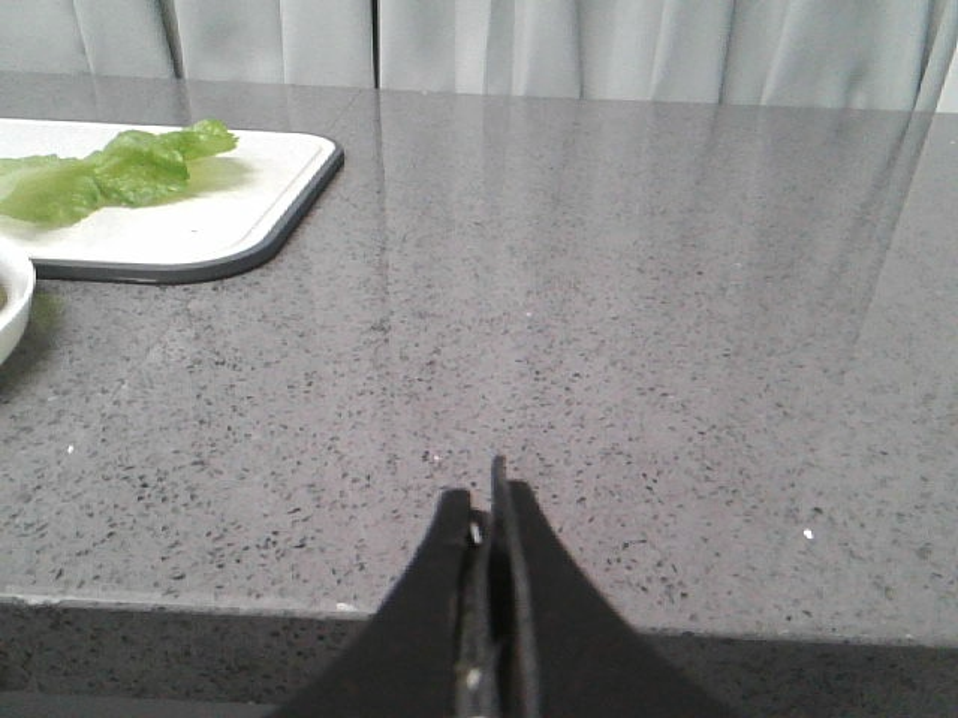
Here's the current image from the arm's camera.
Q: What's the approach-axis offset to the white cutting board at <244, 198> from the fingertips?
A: 32.5 cm
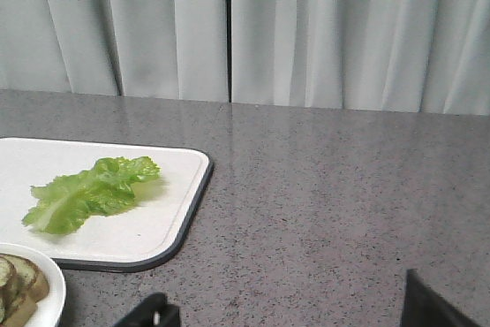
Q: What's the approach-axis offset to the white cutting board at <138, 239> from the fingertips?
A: 28.8 cm
